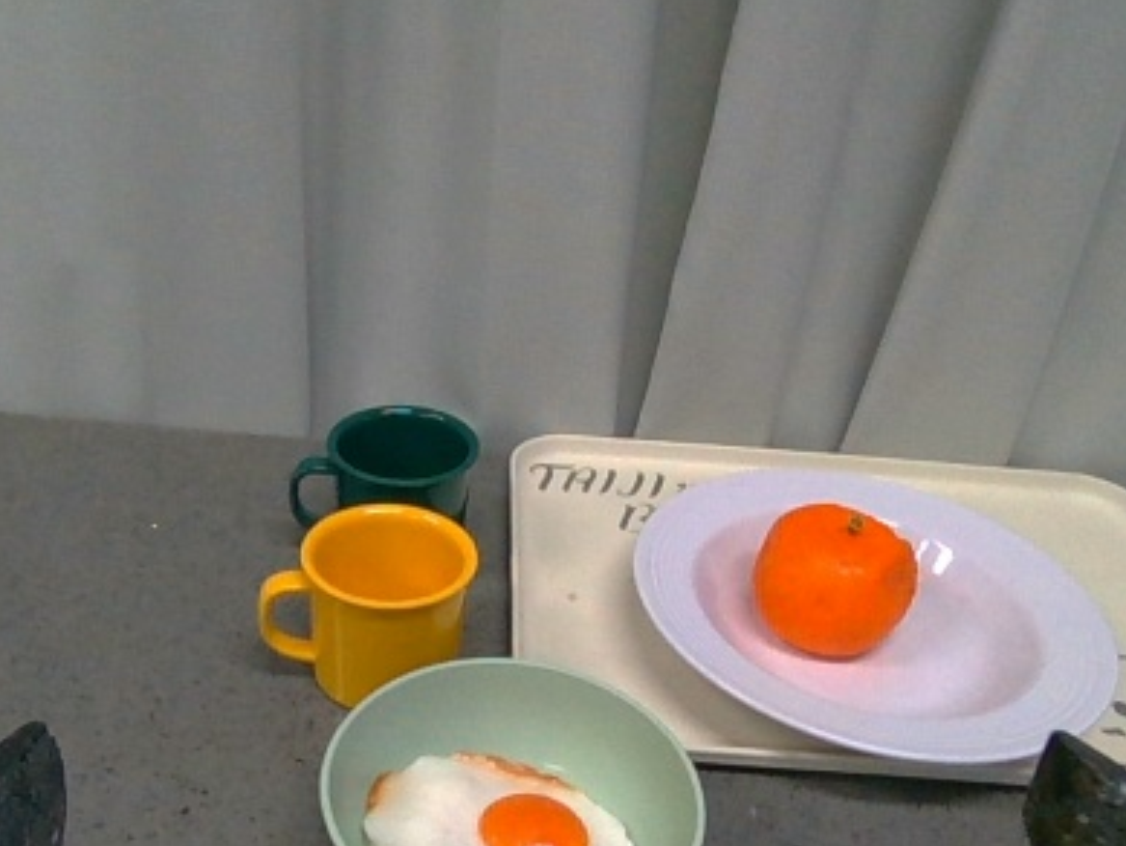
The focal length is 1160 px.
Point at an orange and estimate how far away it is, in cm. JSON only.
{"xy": [832, 575], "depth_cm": 53.4}
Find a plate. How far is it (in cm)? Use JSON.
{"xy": [1000, 656], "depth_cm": 57.3}
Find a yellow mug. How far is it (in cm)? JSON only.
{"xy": [389, 569], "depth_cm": 54.2}
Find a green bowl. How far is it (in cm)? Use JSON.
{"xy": [557, 719], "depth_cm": 46.3}
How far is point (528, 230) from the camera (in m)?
0.646
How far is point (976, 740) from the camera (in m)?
0.494
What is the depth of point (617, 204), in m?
0.633
